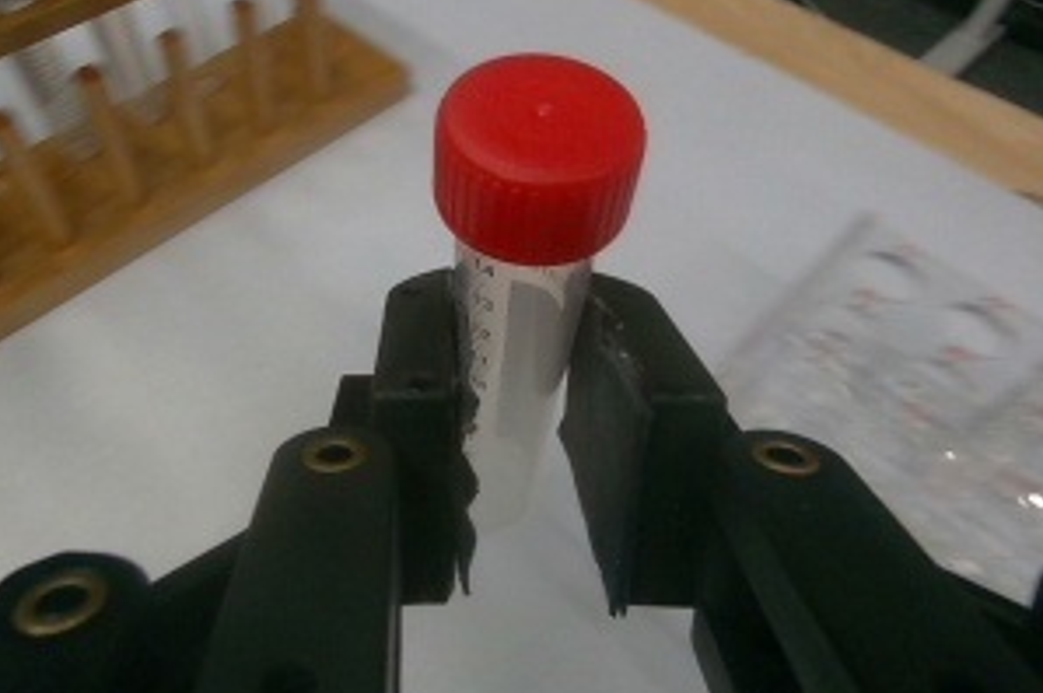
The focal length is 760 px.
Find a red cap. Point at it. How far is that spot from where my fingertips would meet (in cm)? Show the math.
Where the fingertips would meet: pixel (500, 341), depth ~ 11.2 cm
Red cap: pixel (540, 131), depth ~ 6.0 cm
Forward = object depth - fingertip depth = 6.0 - 11.2 = -5.2 cm
Right of the fingertips ~ -0.1 cm
Down from the fingertips ~ -2.0 cm
Total distance = sqrt(forward**2 + right**2 + down**2) = sqrt((-5.2)**2 + (-0.1)**2 + (-2.0)**2) = 5.6 cm
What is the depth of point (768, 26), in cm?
43.5
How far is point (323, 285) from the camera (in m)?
0.29
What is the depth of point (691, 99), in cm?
36.0
